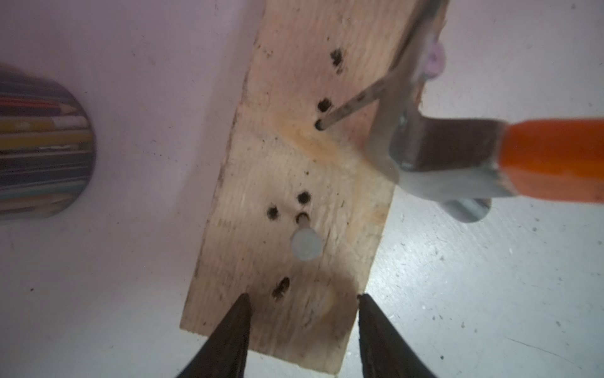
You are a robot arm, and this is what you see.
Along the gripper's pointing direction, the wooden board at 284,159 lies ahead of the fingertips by 0.029 m.
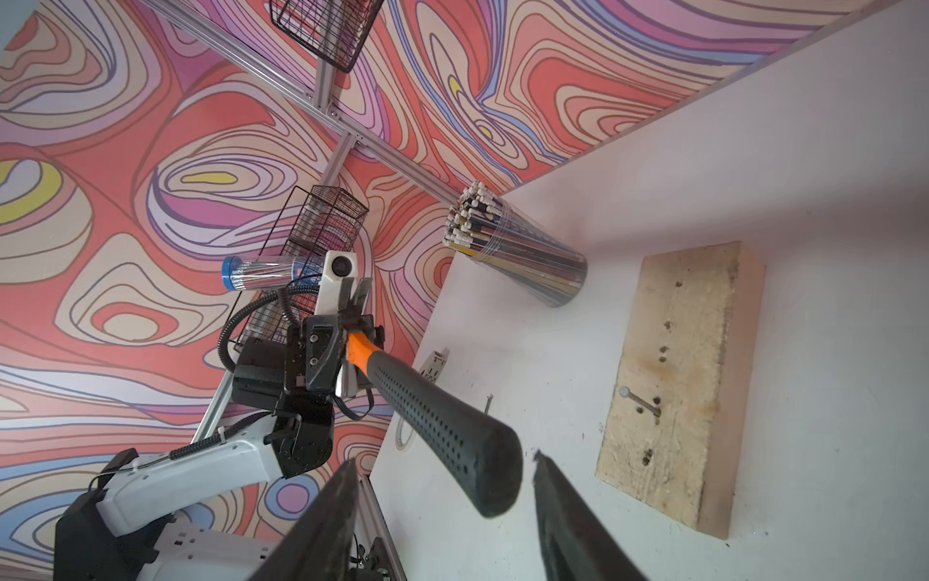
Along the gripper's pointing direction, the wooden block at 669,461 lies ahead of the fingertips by 0.101 m.
